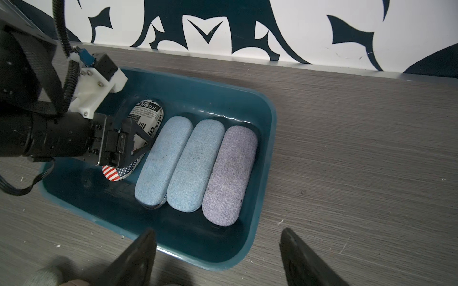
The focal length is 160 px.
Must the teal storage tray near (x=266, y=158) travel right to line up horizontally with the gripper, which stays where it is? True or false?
false

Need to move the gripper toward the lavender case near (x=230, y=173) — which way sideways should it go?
right

